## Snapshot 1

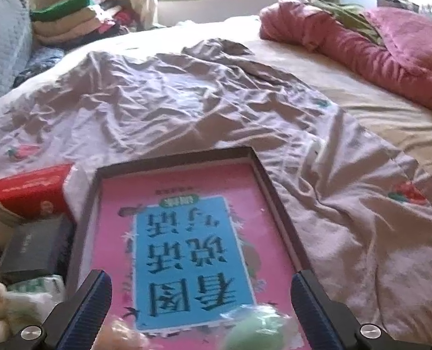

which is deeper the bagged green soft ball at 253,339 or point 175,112 Point 175,112.
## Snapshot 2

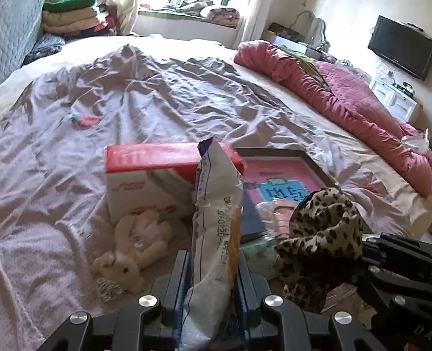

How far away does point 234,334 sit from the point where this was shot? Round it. Approximately 0.08 meters.
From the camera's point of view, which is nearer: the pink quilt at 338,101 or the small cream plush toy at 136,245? The small cream plush toy.
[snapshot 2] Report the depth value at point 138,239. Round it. Approximately 0.24 meters.
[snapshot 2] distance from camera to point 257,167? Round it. Approximately 0.44 meters.
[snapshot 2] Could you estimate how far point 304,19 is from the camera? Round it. Approximately 2.83 meters.
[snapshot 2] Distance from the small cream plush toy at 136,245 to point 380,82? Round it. Approximately 2.52 meters.
